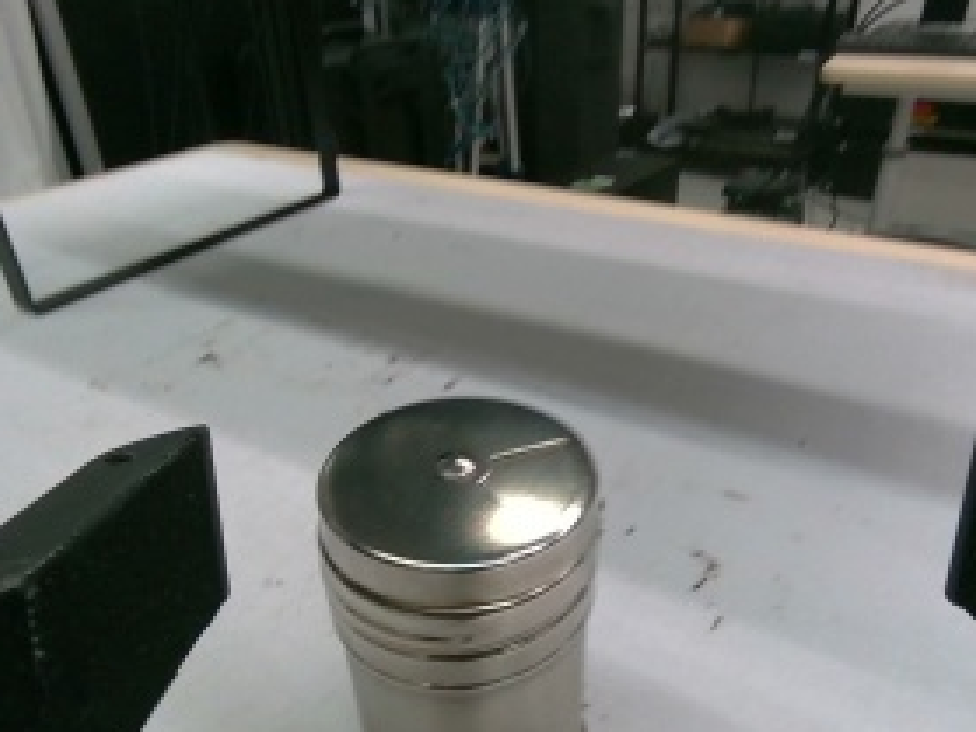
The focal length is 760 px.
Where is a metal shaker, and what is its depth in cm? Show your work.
Location: (460, 481)
Edges: (334, 614), (585, 614)
Size in the image = 585 - 334 = 251 px
True size: about 3.6 cm
Distance = focal length * true size / size in the image = 760 * 3.6 / 251 = 10.9 cm
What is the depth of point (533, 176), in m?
2.53
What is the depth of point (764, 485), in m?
0.23
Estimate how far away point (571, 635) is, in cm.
11.2
